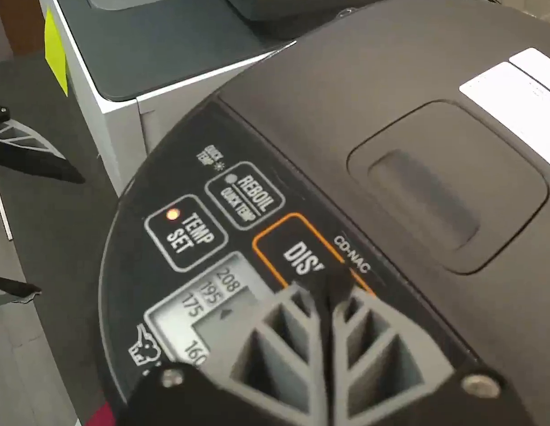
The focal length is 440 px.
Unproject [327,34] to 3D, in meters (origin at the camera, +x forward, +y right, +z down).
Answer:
(0.192, 0.023, -0.081)

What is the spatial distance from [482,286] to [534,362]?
0.026m

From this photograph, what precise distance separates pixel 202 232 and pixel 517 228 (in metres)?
0.101

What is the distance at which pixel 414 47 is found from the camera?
0.609ft

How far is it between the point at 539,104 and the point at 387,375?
0.466ft

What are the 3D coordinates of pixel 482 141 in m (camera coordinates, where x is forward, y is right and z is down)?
(0.154, 0.077, -0.026)

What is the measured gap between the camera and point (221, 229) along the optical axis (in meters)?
0.134

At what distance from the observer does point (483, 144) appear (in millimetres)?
153

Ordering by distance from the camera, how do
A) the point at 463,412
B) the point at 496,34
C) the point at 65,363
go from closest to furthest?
the point at 463,412
the point at 496,34
the point at 65,363

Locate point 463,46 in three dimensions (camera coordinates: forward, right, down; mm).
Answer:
(188, 86, -77)

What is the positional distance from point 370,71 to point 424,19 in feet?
0.190

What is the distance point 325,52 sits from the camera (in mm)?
182

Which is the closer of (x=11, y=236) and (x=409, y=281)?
(x=409, y=281)

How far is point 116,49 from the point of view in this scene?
1.069ft

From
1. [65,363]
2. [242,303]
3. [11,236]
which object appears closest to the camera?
[242,303]

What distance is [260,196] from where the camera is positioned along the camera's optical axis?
0.457 feet

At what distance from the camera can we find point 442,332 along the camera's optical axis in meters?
0.118

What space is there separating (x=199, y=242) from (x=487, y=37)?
169mm

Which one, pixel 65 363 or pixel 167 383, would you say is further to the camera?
pixel 65 363

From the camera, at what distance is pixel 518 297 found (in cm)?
12.4

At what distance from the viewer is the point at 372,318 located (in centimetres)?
9.7

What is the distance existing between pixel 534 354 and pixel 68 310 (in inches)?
17.09

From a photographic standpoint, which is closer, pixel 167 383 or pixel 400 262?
pixel 167 383
